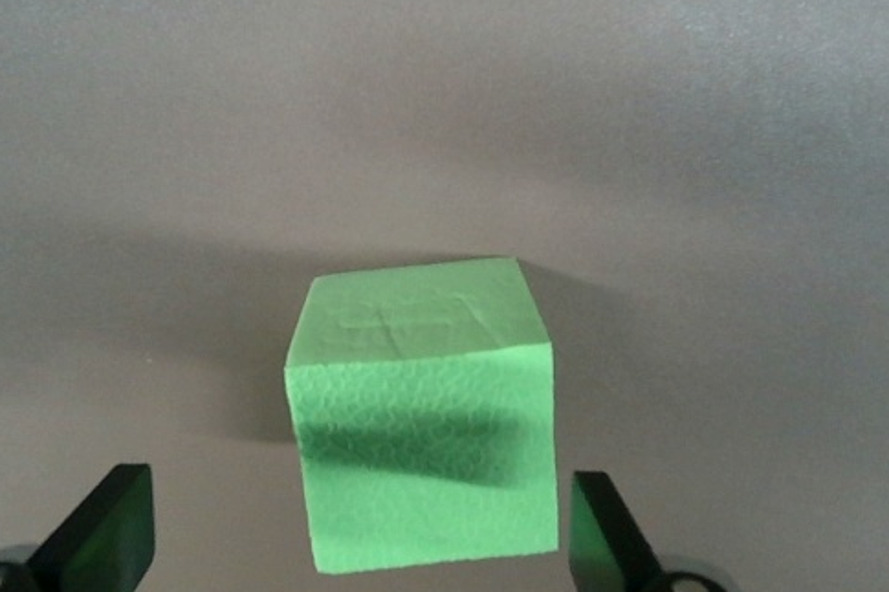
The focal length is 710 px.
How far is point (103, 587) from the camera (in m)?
0.13
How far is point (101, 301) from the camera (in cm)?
21.5
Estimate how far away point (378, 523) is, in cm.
17.0
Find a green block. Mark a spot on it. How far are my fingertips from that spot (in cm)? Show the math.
Where the fingertips would meet: at (362, 505), depth ≈ 16.4 cm
Green block: at (420, 365), depth ≈ 15.7 cm
Forward = object depth - fingertip depth = 15.7 - 16.4 = -0.7 cm
Right of the fingertips ≈ 1.3 cm
Down from the fingertips ≈ -3.4 cm
Total distance = √(forward² + right² + down²) = √((-0.7)² + 1.3² + (-3.4)²) = 3.7 cm
